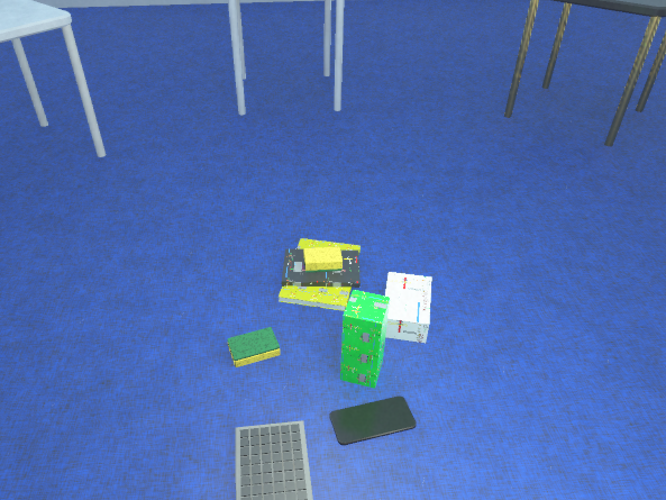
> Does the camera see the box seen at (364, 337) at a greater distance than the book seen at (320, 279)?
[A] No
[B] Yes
[A]
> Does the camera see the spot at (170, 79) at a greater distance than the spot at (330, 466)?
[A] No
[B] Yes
[B]
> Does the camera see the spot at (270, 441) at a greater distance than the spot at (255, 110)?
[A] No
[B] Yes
[A]
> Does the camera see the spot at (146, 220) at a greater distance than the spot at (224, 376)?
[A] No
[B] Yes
[B]
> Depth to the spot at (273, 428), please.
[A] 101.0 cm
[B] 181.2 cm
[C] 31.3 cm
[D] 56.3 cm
[A]
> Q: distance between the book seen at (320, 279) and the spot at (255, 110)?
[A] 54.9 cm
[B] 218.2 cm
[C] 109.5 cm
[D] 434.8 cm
[C]
